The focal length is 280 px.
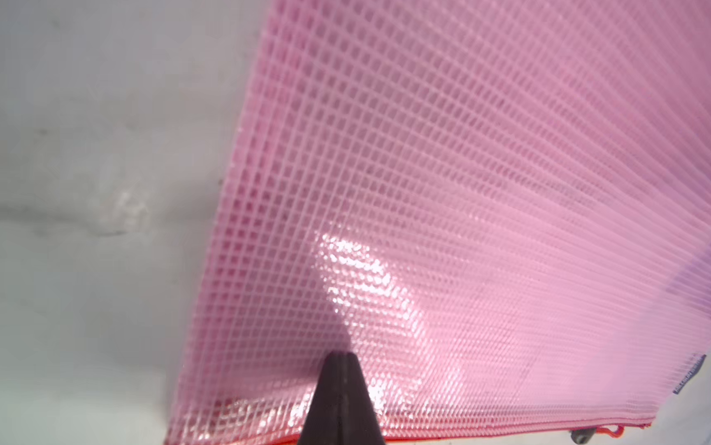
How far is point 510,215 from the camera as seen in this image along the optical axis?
9.1cm

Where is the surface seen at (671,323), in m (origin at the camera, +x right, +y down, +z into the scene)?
(0.177, 0.053, 0.164)

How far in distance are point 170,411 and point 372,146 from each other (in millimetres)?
94

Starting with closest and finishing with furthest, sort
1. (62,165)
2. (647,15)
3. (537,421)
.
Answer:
(62,165), (647,15), (537,421)

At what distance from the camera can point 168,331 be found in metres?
0.073

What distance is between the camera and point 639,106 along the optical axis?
0.089 meters

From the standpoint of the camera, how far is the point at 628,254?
0.398ft

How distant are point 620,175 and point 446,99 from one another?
77mm

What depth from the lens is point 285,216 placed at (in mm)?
70

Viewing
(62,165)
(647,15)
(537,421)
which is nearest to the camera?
(62,165)

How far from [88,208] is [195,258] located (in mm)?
23

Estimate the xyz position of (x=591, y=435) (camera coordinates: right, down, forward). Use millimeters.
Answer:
(163, 138, 202)

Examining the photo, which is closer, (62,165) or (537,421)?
(62,165)

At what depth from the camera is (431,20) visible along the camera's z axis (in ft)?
0.202

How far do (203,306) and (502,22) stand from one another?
0.100 meters

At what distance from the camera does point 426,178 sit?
0.252ft

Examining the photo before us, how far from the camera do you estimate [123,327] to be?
69 millimetres

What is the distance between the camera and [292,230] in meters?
0.072

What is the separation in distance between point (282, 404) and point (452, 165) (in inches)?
3.56

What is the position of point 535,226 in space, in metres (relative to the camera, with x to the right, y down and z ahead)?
(0.061, 0.001, 0.096)

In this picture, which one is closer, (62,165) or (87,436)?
(62,165)

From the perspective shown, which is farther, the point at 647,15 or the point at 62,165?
the point at 647,15
